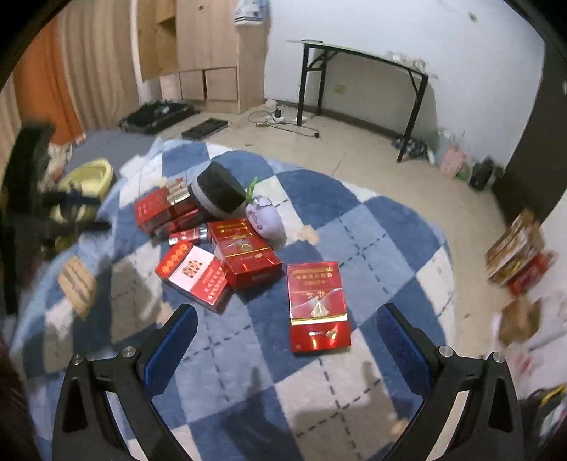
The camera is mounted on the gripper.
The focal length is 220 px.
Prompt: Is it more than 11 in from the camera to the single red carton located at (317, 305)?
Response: no

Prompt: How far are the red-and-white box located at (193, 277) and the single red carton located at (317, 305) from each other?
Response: 5.4 in

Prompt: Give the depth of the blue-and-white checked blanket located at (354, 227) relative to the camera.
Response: 11.4 in

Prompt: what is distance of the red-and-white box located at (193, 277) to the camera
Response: 9.1 in

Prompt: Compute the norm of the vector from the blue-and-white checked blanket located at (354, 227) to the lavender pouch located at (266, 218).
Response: 4.8 in

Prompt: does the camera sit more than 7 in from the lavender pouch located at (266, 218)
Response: yes

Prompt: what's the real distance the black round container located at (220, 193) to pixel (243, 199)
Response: 1.2 in

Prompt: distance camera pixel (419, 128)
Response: 53.4 in

